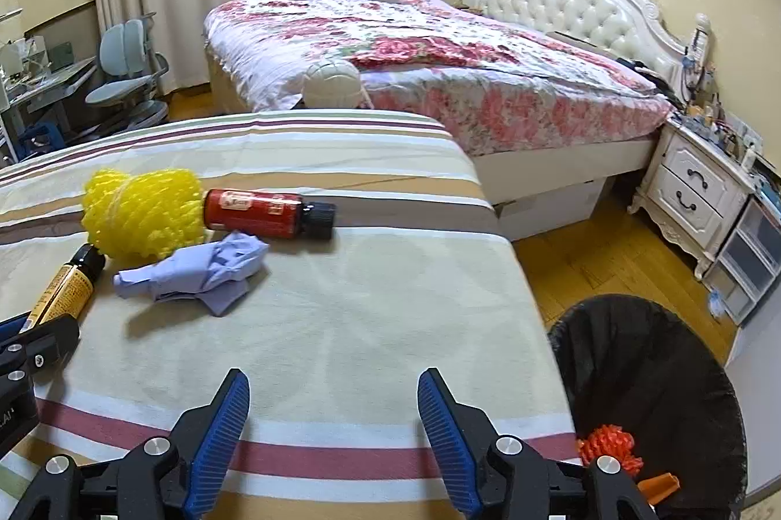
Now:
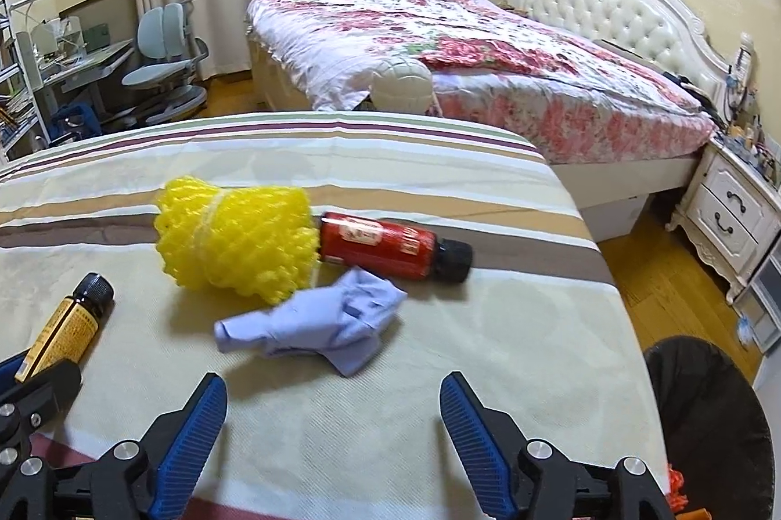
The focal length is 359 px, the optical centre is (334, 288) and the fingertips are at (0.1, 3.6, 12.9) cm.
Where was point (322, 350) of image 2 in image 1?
[198, 293]
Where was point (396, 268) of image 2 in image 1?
[268, 229]
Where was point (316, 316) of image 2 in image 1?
[189, 264]
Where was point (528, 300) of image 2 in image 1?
[398, 250]
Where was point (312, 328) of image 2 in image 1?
[185, 274]
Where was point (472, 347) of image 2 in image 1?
[332, 289]
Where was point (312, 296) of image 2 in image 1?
[189, 250]
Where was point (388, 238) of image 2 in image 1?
[258, 203]
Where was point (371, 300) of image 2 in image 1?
[236, 251]
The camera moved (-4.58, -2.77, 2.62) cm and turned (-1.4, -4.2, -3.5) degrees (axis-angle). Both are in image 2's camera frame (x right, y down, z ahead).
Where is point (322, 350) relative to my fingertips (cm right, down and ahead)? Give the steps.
Same point in image 1: (198, 293)
Lens distortion: too large to triangulate
Depth by eye ≈ 13.4 cm
Right of the camera = (x - centre x) · depth / focal length = (322 - 334) · 13.4 / 359 = -0.4 cm
Down from the camera = (y - centre y) · depth / focal length = (350 - 288) · 13.4 / 359 = 2.3 cm
From the fingertips = (right, down, depth) - fingertips = (-0.4, 2.3, 13.4) - (0.1, 3.6, 12.9) = (-0.5, -1.3, 0.5) cm
If I closed now, would that point be between the fingertips? maybe
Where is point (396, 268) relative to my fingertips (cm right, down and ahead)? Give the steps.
Same point in image 1: (268, 229)
Lens distortion: small
Corrected for the turn = (268, 229) rotated by (1.4, 4.2, 3.5) degrees = (299, 218)
Disparity in x = 299 - 396 = -97 px
Pixels from centre = 299 - 334 = -35 px
Depth = (focal length · move right - pixels from centre · move ahead) / disparity = (359 · (-4.58) - (-35) · 2.62) / (-97) = (-1644.22 - (-91.7)) / (-97) = -1552.52 / (-97) = 16.0 cm
Right of the camera = (x - centre x) · depth / focal length = (396 - 334) · 16.0 / 359 = 2.8 cm
Down from the camera = (y - centre y) · depth / focal length = (268 - 288) · 16.0 / 359 = -0.9 cm
From the fingertips = (right, down, depth) - fingertips = (2.8, -0.9, 16.0) - (0.1, 3.6, 12.9) = (2.7, -4.5, 3.1) cm
If I closed now, would that point be between the fingertips? no
